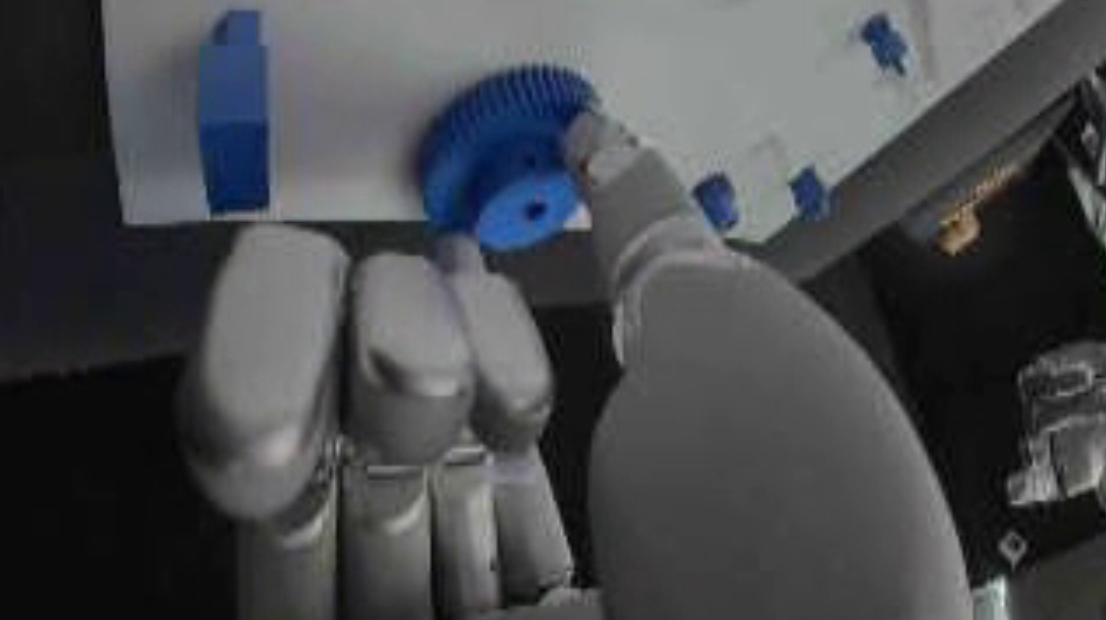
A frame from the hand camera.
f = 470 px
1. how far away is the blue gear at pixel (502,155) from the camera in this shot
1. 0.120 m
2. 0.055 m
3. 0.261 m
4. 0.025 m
1
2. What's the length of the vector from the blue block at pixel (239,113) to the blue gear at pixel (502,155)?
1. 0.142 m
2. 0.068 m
2
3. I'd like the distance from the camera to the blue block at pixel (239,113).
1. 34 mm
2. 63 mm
2
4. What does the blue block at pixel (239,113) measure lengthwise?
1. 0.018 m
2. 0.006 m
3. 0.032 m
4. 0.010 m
3
